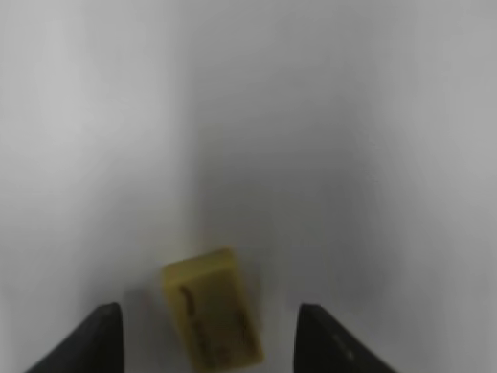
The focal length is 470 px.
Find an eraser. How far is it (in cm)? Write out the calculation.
Location: (212, 313)
Endpoints: (194, 257), (227, 370)
Span in the image = sqrt((227 - 194)^2 + (370 - 257)^2) = 118 px
Physical span: about 3.3 cm
Distance from the camera = focal length * physical span / span in the image = 470 * 3.3 / 118 = 13.1 cm
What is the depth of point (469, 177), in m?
0.13
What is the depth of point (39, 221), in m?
0.13
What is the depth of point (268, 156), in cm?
12.6
